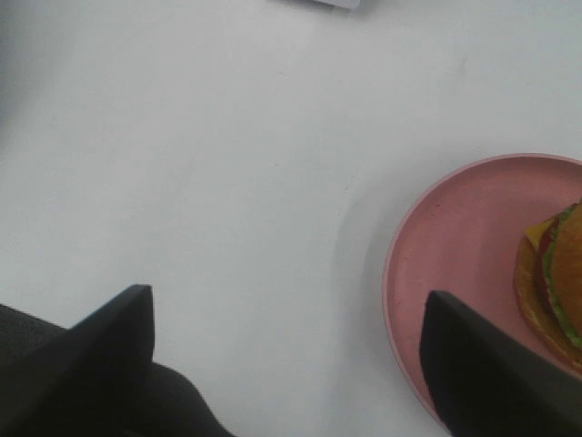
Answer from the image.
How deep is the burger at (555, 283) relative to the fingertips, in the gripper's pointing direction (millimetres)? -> 118 millimetres or so.
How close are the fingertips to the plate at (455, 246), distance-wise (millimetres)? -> I'd put it at 215 millimetres.
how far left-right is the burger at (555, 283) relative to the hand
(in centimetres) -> Just about 14 centimetres right.
